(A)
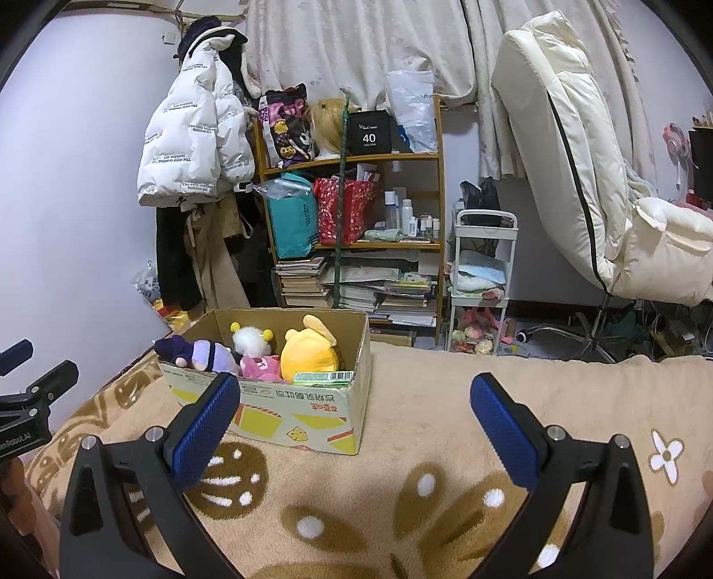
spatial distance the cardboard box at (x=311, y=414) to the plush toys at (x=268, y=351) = 15.1 cm
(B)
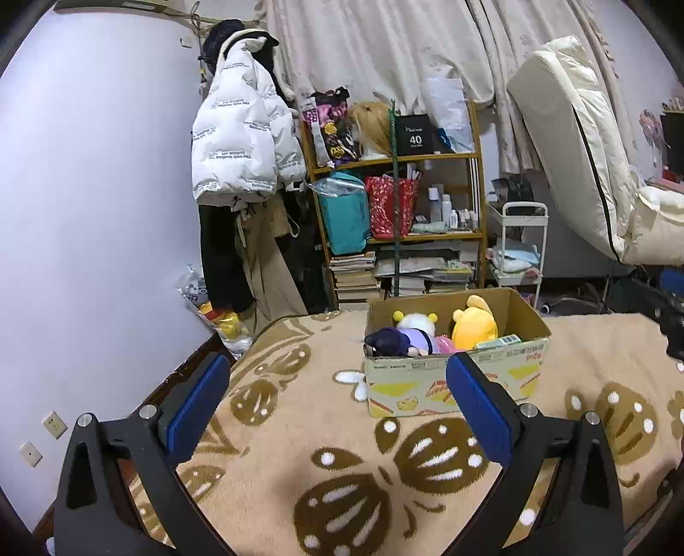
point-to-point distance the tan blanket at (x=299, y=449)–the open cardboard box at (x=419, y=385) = 17.5 cm
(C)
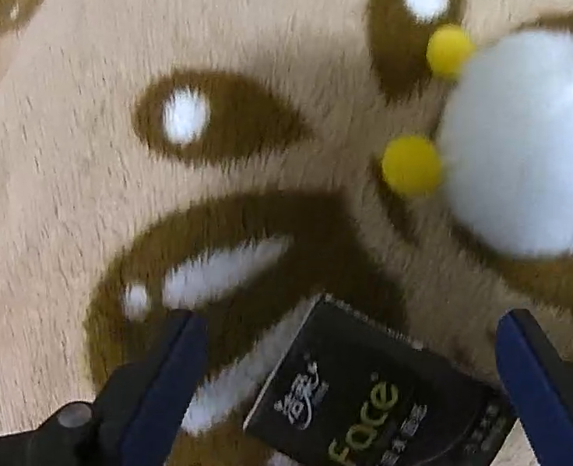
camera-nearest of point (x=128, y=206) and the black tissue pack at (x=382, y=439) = the black tissue pack at (x=382, y=439)
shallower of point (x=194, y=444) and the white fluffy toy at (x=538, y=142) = the white fluffy toy at (x=538, y=142)
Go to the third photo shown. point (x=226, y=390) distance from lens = 14.4 cm
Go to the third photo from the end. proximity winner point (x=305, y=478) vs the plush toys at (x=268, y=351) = point (x=305, y=478)
